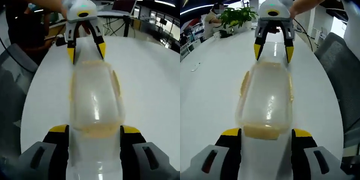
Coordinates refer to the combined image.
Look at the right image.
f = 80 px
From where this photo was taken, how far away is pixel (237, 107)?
6.2 in
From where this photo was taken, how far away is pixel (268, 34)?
19.3 in
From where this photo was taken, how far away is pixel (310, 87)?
7.9 in
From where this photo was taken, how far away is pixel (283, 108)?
6.4 in
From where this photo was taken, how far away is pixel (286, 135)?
5.1 in
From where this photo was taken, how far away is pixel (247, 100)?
6.6 in
